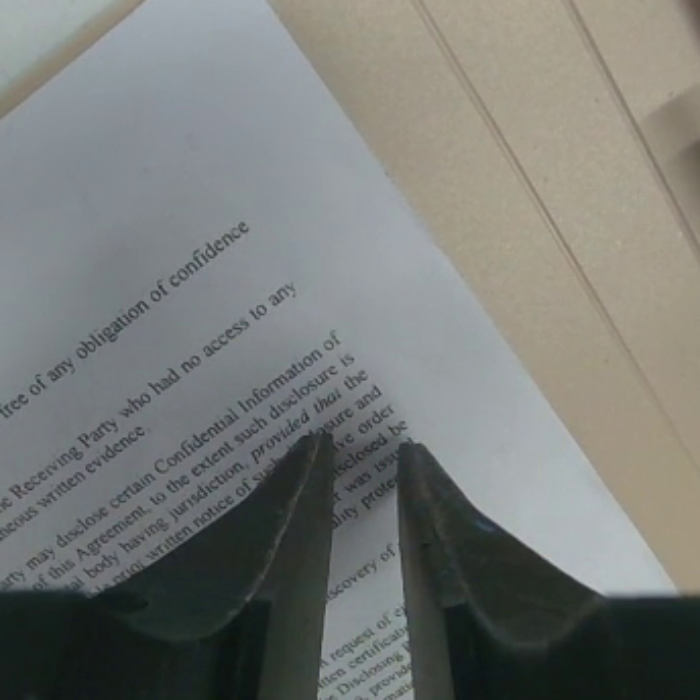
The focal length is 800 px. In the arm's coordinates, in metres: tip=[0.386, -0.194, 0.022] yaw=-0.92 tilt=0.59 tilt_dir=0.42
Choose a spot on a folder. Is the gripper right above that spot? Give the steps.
Folder: at (505, 23)
Where the gripper would land: (359, 447)
Error right in the image ≈ 0.024 m
Error up in the image ≈ 0.076 m
Image right, in the arm's axes = (cos(yaw), sin(yaw)) = (cos(-0.92), sin(-0.92)) = (0.606, -0.796)
Image up, in the arm's axes = (-sin(yaw), cos(yaw)) = (0.796, 0.606)
Move = error right × image right + error up × image up = 0.024 × (0.606, -0.796) + 0.076 × (0.796, 0.606) = (0.075, 0.027) m
New position = tip + move = (0.386, -0.194) + (0.075, 0.027) = (0.461, -0.167) m
Length of the move = √(0.075² + 0.027²) = 0.080 m
Lined up (within 0.02 m)? 0.080 ≥ 0.02, so no
